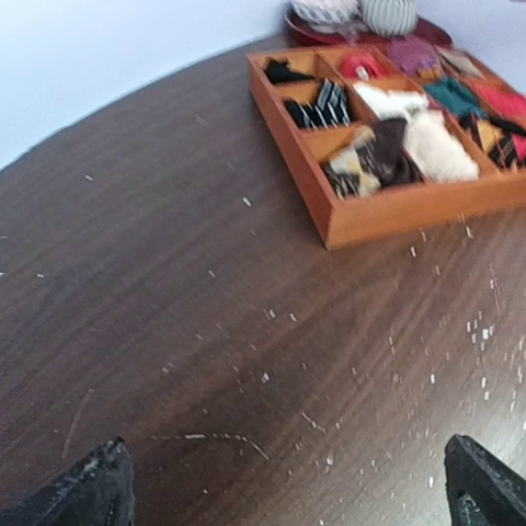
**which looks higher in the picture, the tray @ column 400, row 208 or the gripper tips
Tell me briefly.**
In the picture, the tray @ column 400, row 208 appears higher than the gripper tips.

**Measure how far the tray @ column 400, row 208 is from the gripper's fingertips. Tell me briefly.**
Around 0.232 meters, I'd say.

